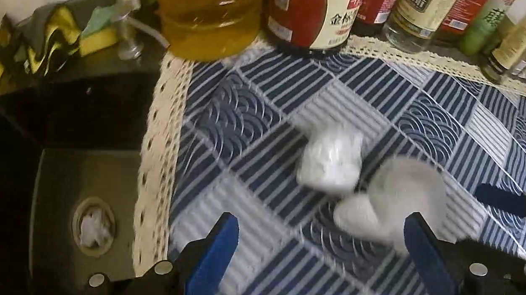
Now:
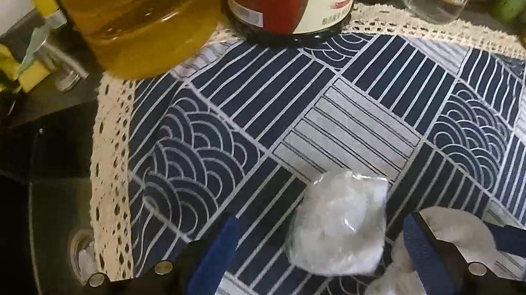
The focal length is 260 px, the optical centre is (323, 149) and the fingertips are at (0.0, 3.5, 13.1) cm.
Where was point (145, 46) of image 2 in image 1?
[204, 40]
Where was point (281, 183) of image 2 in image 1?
[293, 137]
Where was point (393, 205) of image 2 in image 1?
[368, 161]
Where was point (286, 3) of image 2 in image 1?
[308, 27]
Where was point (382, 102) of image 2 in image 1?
[364, 98]
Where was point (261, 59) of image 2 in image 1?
[286, 62]
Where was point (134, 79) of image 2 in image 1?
[193, 60]
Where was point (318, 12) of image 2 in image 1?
[327, 35]
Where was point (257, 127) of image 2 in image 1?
[280, 102]
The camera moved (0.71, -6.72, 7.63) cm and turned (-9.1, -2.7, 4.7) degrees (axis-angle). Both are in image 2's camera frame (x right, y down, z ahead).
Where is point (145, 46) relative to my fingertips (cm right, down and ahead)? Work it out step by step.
In image 1: (204, 40)
Lens distortion: too large to triangulate
Depth ≈ 13.8 cm
Right of the camera ≈ -12.3 cm
Down from the camera ≈ -7.1 cm
From the fingertips = (right, down, depth) − fingertips = (-12.3, -7.1, 13.8) − (0.0, 3.5, 13.1) = (-12.3, -10.6, 0.7) cm
Is that point where the fingertips would close? no
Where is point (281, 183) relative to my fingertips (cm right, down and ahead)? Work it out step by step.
In image 1: (293, 137)
Lens distortion: small
With the camera's turn undone = (293, 137) rotated by (9.1, 2.7, -4.7) degrees = (302, 97)
Parallax in y = 97 − 183 = -86 px
Pixels from centre = 97 − 149 = -52 px
Depth = (focal length × move down − pixels from centre × move ahead) ÷ parallax = (260 × (-6.72) − (-52) × 7.63) ÷ (-86) = (-1747.2 − (-396.76)) ÷ (-86) = -1350.44 ÷ (-86) = 15.7 cm
Right of the camera = (x − centre x) × depth ÷ focal length = (281 − 323) × 15.7 ÷ 260 = -2.5 cm
Down from the camera = (y − centre y) × depth ÷ focal length = (183 − 149) × 15.7 ÷ 260 = 2.1 cm
From the fingertips = (right, down, depth) − fingertips = (-2.5, 2.1, 15.7) − (0.0, 3.5, 13.1) = (-2.5, -1.4, 2.6) cm
Is that point where the fingertips would close? no
